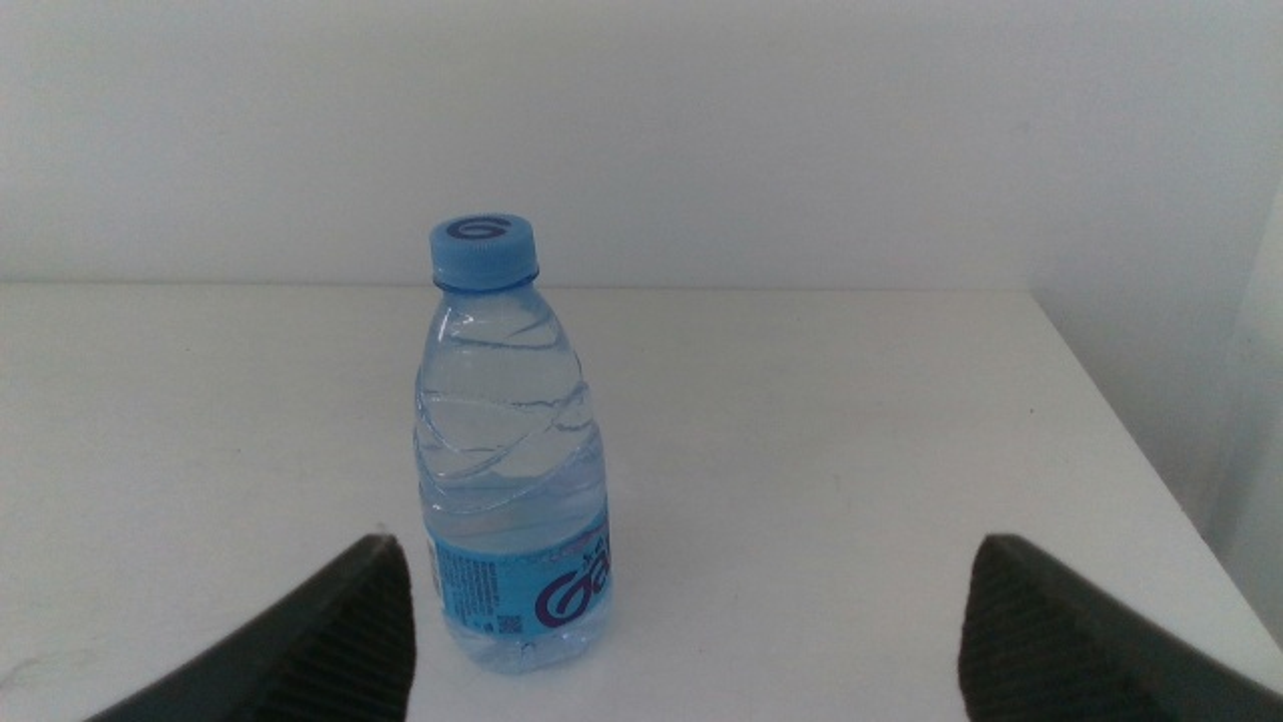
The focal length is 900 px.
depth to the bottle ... 11in
